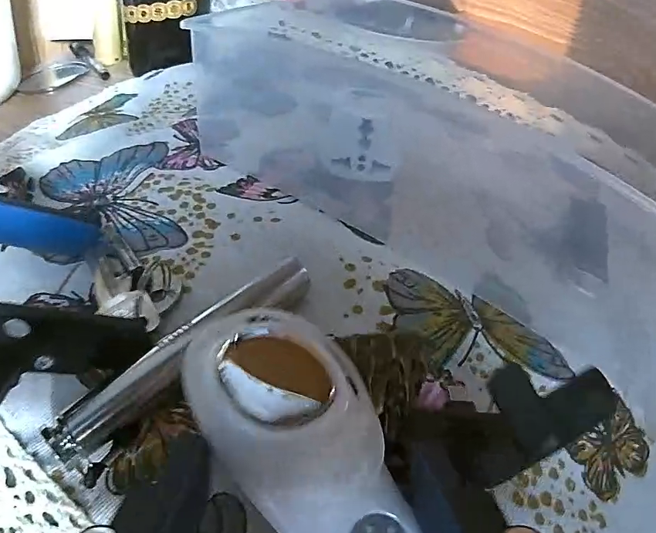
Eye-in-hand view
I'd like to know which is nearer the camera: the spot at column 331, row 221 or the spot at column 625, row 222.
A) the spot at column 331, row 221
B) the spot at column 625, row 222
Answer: B)
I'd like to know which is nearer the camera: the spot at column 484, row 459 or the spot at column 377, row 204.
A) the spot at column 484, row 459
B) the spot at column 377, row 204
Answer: A)
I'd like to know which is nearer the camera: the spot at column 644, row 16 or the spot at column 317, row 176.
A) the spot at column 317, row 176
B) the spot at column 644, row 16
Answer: A)
